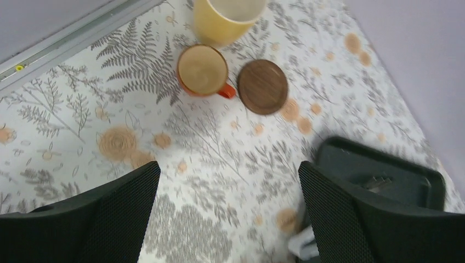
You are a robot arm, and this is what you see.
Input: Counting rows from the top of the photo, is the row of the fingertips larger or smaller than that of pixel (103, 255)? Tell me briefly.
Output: The row number is smaller for the fingertips.
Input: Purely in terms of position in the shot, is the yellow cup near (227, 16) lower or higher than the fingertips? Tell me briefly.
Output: The yellow cup near (227, 16) is higher in the shot.
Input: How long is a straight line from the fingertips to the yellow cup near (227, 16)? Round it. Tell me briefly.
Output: Looks like 7 inches.
